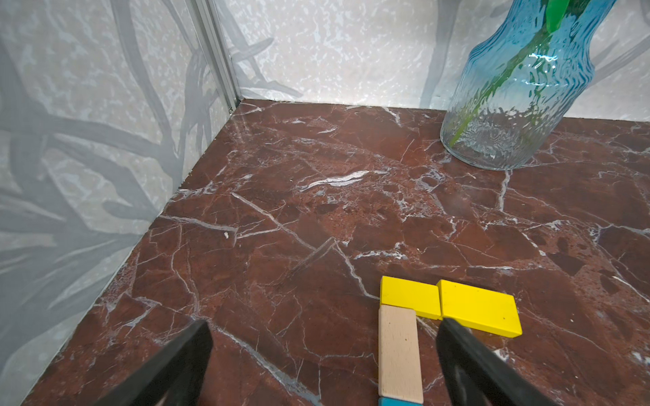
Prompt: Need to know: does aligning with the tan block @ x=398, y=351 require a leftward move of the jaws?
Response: No.

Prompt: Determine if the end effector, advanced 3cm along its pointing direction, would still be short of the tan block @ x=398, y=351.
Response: Yes.

